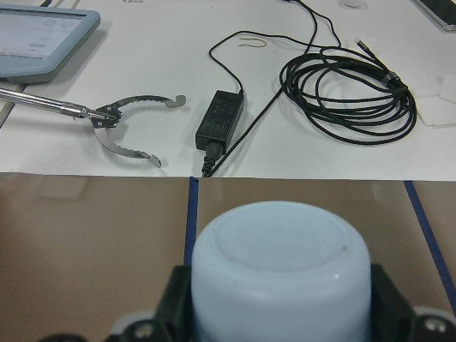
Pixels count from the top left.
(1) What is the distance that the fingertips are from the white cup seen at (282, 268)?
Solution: Estimated at 5.0 cm.
